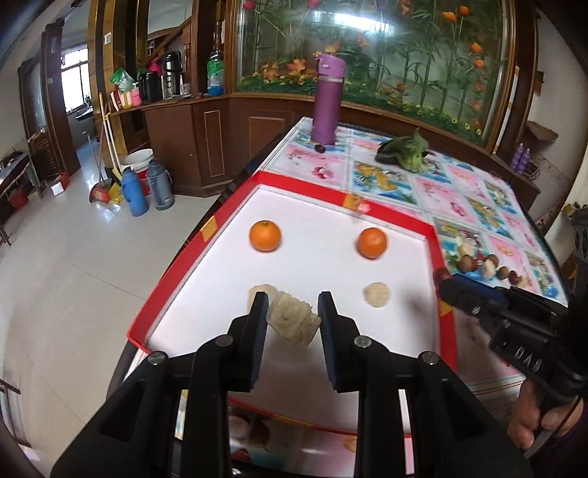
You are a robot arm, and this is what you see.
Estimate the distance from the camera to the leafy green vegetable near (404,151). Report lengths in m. 0.417 metres
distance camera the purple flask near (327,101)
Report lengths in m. 0.433 metres
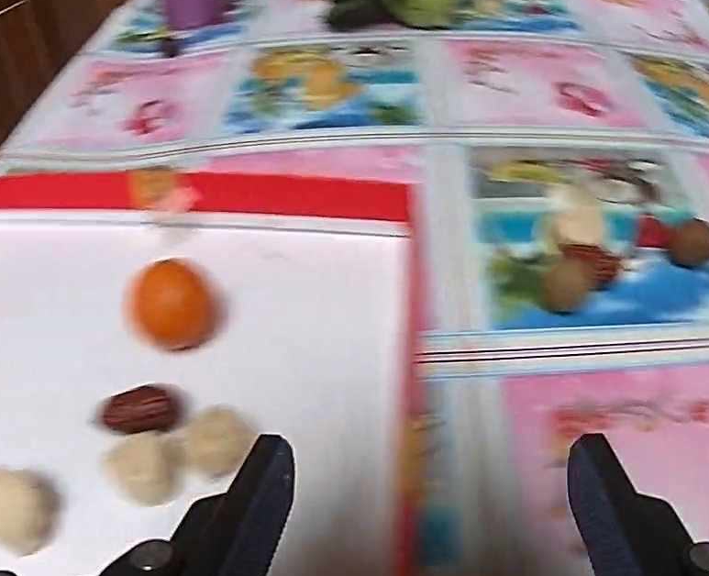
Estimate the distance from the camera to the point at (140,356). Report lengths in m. 0.213 metres
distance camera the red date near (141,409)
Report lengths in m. 0.181 metres
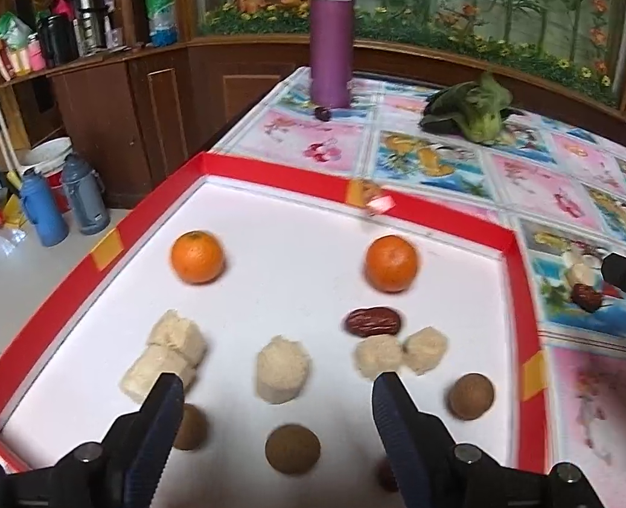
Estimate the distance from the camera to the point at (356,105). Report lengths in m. 0.518 metres
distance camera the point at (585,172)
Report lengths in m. 0.438 metres
